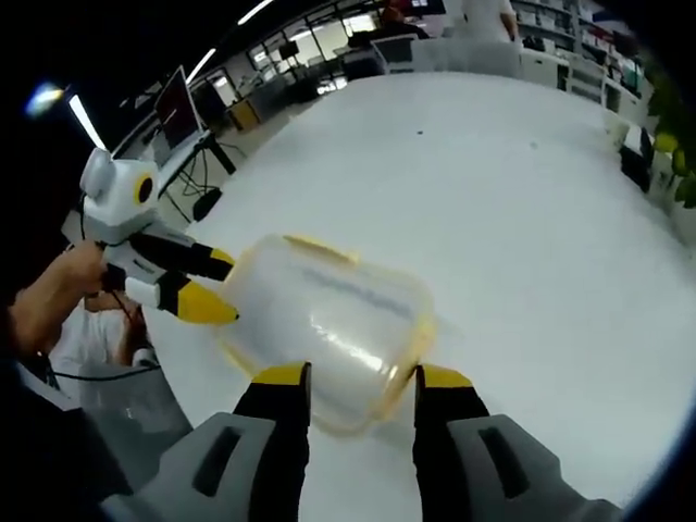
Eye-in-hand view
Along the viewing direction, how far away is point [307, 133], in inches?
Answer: 20.5in
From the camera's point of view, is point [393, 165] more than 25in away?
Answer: Nope
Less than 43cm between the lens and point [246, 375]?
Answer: Yep
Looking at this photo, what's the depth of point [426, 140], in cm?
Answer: 33.5cm
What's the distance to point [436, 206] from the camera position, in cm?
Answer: 25.3cm
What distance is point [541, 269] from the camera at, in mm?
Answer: 172mm
